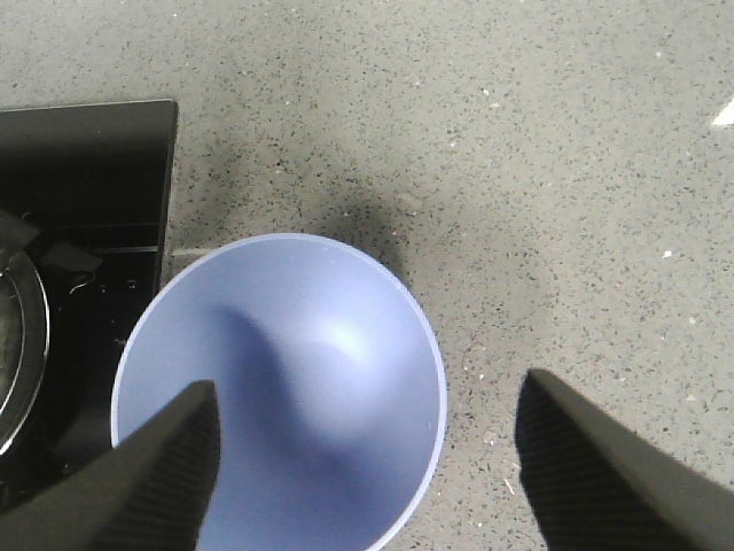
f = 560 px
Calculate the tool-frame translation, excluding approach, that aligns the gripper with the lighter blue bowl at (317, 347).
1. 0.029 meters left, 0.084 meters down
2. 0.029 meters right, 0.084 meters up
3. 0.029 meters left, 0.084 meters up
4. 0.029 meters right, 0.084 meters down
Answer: 1.
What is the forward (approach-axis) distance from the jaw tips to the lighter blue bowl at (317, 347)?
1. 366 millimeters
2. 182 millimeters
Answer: 2.
